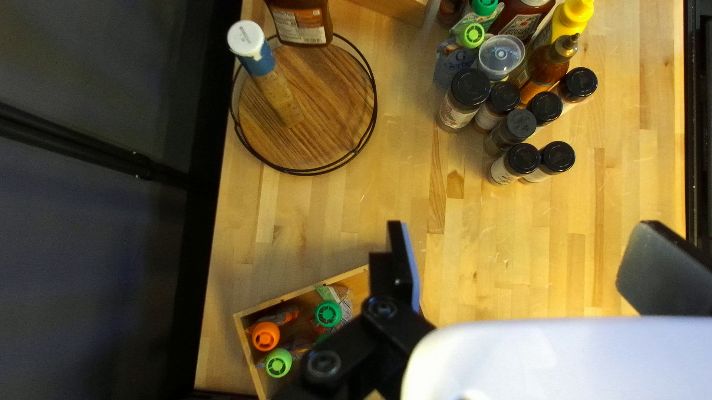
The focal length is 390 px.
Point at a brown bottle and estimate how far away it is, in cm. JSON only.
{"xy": [307, 22], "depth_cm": 51.9}
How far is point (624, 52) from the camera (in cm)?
66.0
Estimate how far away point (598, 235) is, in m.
0.628
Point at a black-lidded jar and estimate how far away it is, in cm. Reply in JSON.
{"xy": [515, 128], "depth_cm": 53.9}
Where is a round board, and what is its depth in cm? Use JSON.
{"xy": [307, 149], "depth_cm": 64.0}
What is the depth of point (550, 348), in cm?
7.4
